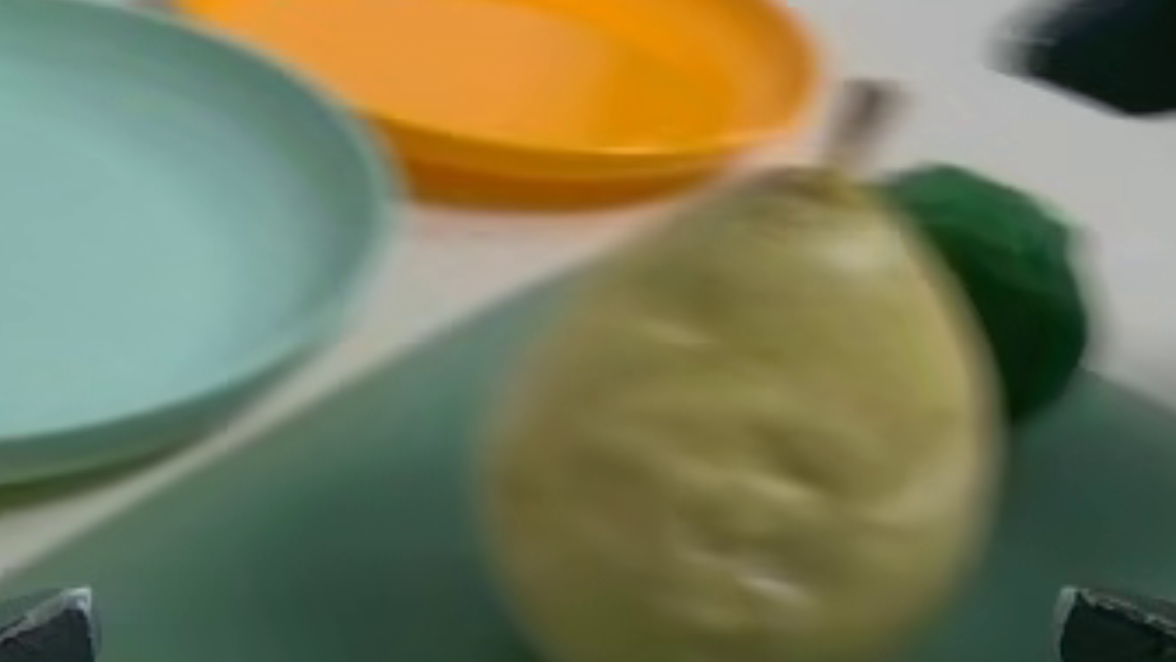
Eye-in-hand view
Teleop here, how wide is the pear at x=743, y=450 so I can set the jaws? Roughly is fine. roughly 8 centimetres
